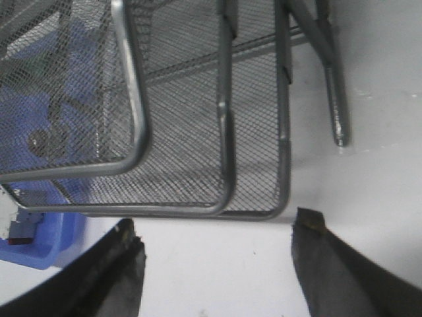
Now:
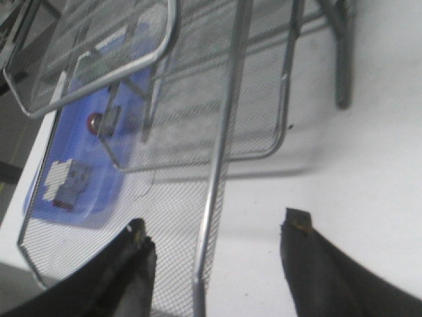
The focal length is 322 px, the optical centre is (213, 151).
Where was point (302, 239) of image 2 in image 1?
on the gripper
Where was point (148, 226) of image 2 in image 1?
hidden
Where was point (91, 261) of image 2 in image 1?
on the gripper
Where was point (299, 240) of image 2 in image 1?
on the gripper
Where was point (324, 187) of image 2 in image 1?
hidden
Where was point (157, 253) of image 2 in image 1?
on the gripper
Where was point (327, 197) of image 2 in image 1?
hidden
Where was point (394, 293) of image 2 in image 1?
on the gripper
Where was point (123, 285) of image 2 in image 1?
on the gripper
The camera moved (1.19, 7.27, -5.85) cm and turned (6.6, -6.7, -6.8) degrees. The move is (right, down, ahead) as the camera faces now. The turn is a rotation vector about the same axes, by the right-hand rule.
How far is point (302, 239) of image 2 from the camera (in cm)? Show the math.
Same point in image 1: it moves with the camera, so can't triangulate
Depth by eye ≈ 8.7 cm
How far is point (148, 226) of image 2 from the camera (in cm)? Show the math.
Same point in image 1: hidden, so can't triangulate
Depth by eye ≈ 36.1 cm
